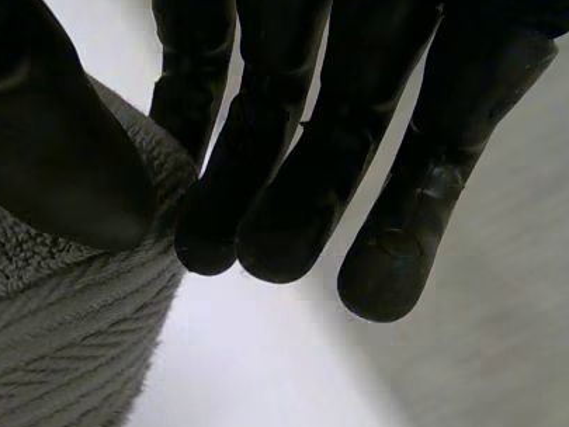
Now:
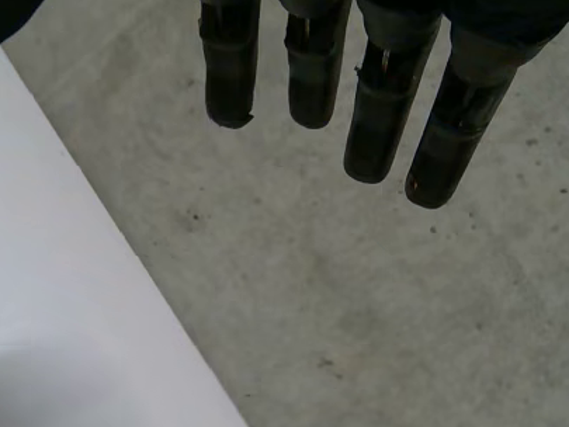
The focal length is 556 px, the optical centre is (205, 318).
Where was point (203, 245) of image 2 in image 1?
[335, 249]
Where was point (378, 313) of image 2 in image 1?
[511, 321]
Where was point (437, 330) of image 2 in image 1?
out of view
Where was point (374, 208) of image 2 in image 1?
[510, 216]
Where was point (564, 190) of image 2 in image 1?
out of view
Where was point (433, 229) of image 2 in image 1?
out of view
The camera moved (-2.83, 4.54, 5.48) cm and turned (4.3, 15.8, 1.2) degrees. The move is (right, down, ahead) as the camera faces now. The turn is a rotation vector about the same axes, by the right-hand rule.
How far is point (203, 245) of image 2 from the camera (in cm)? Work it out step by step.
Match in image 1: (335, 249)
Lens distortion: small
Corrected for the turn = (335, 249) rotated by (-4.3, -15.8, -1.2) degrees = (178, 291)
Disparity in y = 291 - 245 = 46 px
Pixels from centre = 291 - 318 = -27 px
Depth = (focal length * move down - pixels from centre * move ahead) / disparity = (556 * 4.54 - (-27) * 5.48) / 46 = (2524.24 - (-147.96)) / 46 = 2672.2 / 46 = 58.1 cm
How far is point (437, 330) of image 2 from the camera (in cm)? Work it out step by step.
Match in image 1: out of view, so can't triangulate
Depth: about 52.7 cm
